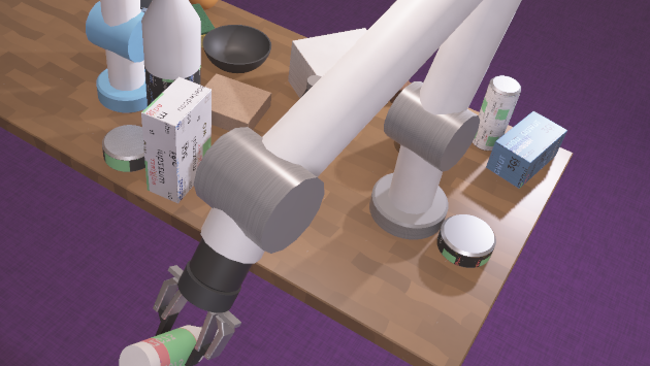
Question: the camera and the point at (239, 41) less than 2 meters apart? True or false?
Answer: True

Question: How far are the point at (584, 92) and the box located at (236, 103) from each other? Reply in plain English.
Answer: The distance from the point at (584, 92) to the box located at (236, 103) is 1.92 meters.

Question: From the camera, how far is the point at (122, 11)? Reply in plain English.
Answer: The distance from the camera to the point at (122, 11) is 1.15 meters.

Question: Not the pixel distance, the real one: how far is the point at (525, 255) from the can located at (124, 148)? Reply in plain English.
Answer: As the crow flies, the point at (525, 255) to the can located at (124, 148) is 1.40 meters.

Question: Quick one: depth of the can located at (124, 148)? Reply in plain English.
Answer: Seen from the camera, the can located at (124, 148) lies at a depth of 1.16 meters.

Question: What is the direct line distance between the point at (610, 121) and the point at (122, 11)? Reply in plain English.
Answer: Going straight from the point at (610, 121) to the point at (122, 11) covers 2.06 meters.

